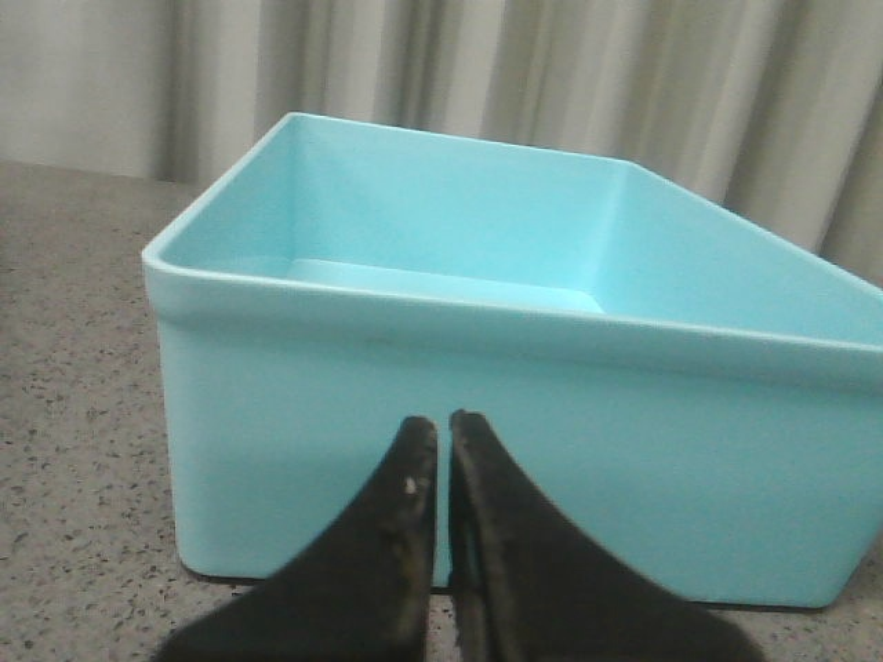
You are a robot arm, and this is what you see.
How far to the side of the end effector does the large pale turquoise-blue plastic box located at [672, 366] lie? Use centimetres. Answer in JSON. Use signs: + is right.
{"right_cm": 6.1}
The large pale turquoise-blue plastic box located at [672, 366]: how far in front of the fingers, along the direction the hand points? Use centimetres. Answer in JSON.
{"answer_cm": 6.3}
